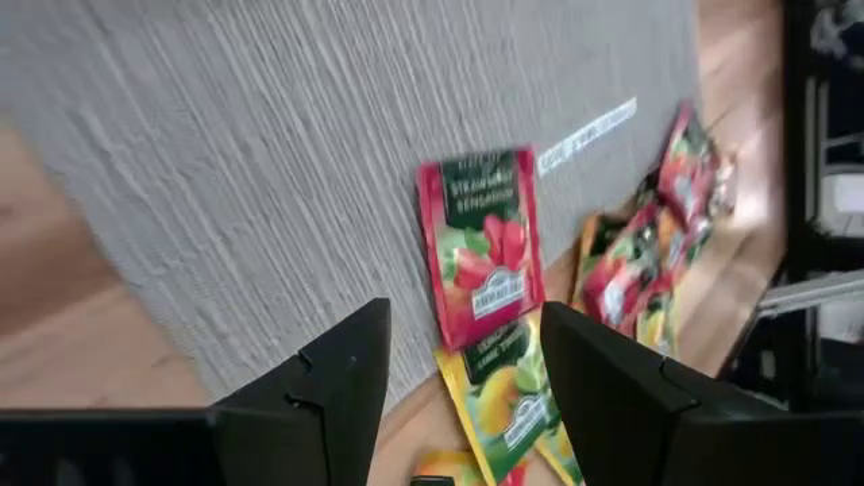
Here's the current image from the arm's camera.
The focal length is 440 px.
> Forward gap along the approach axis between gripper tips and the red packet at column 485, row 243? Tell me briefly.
Looks like 79 millimeters.
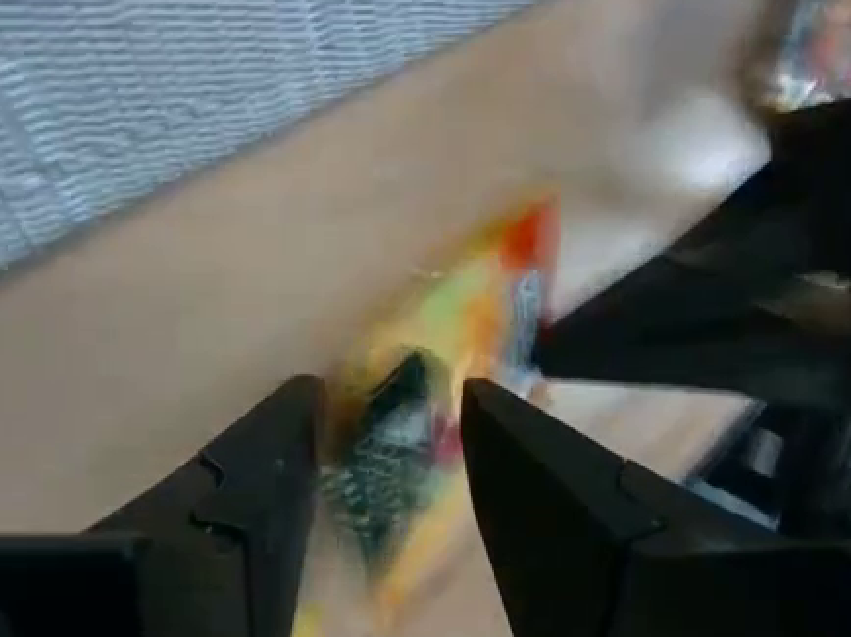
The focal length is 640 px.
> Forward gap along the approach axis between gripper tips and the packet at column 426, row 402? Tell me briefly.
Looks like 20 millimeters.
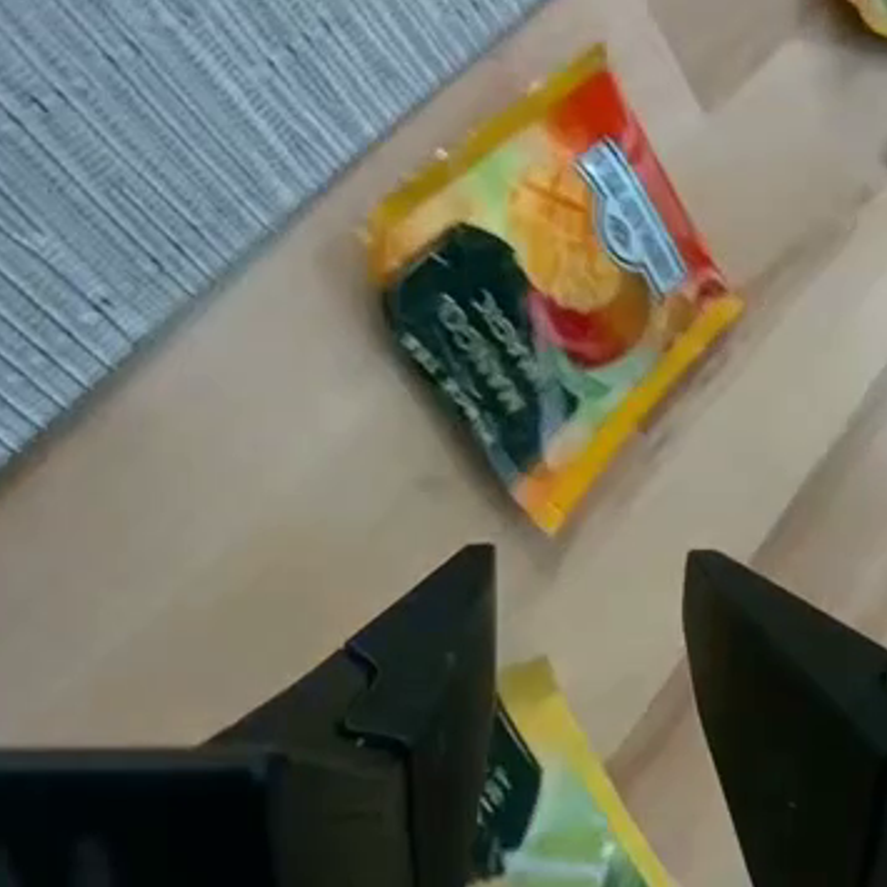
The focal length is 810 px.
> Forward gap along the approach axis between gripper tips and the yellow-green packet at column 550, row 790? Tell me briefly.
Looks like 29 millimeters.
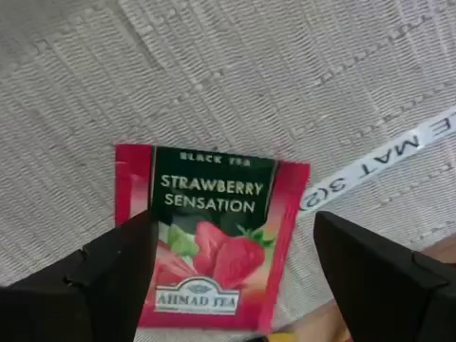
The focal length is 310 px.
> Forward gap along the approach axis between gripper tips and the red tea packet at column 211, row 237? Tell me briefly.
Looks like 6 millimeters.
